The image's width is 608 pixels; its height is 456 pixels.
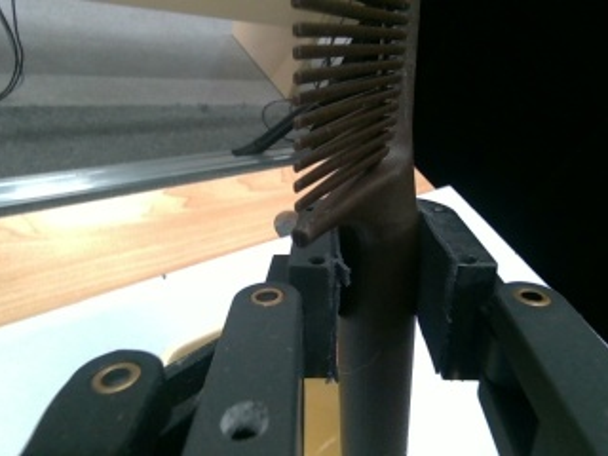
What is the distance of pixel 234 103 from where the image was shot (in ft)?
5.536

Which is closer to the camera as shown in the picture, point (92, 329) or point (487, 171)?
point (92, 329)

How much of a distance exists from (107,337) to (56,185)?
3.418ft

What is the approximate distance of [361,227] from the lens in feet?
0.290

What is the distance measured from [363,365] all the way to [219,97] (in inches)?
67.17

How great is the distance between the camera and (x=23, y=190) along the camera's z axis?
1103 millimetres

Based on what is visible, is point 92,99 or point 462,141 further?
point 92,99

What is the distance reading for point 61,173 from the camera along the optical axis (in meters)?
1.180

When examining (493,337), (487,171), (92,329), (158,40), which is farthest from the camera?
(158,40)

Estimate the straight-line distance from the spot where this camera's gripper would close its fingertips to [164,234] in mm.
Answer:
289

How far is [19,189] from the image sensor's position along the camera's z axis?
3.621 ft

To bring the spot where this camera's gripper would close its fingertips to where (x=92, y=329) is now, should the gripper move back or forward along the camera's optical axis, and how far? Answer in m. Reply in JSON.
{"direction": "forward", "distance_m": 0.165}

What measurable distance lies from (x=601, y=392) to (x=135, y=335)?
0.281 m

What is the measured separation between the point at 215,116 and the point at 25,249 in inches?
53.30

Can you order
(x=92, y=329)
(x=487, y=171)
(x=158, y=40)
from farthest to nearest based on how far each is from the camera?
(x=158, y=40)
(x=487, y=171)
(x=92, y=329)

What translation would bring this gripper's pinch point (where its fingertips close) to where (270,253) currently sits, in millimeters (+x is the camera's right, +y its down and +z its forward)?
(-46, 21, 258)

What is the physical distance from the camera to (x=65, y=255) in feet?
1.059

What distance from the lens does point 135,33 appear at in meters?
1.706

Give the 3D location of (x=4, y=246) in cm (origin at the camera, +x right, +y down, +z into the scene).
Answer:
(-21.6, 1.3, 31.2)

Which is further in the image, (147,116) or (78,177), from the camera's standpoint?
(147,116)

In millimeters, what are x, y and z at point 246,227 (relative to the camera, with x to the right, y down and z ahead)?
(-55, -1, 403)

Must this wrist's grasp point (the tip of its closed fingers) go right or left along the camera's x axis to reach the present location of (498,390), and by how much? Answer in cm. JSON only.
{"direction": "right", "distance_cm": 1.8}

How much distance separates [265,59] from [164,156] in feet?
2.714

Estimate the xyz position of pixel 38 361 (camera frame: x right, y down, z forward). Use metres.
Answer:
(-0.156, 0.079, 0.253)

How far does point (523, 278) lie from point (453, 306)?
468 millimetres

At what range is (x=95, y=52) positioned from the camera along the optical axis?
5.071 ft

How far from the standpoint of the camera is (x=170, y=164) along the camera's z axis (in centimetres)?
134.2
